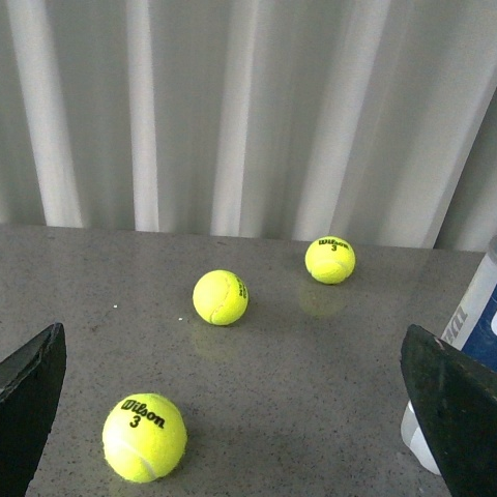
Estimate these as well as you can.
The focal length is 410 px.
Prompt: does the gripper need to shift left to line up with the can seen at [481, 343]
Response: Nope

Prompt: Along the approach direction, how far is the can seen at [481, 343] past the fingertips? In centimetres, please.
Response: The can seen at [481, 343] is 14.0cm ahead.

